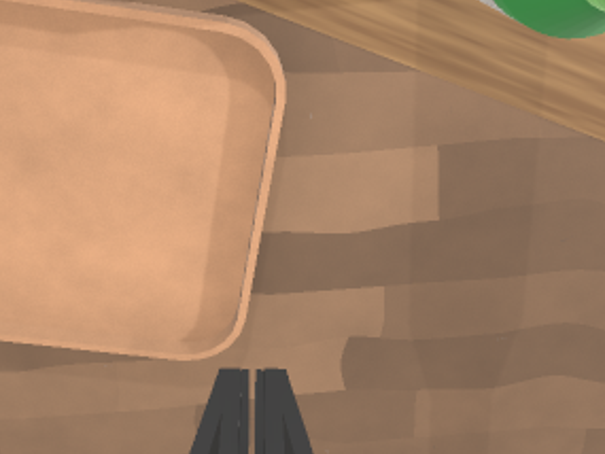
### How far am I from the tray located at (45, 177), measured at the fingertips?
19.1 centimetres

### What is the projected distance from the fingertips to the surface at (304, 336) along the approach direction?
17.1 centimetres

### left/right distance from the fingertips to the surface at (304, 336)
2.6 centimetres to the right

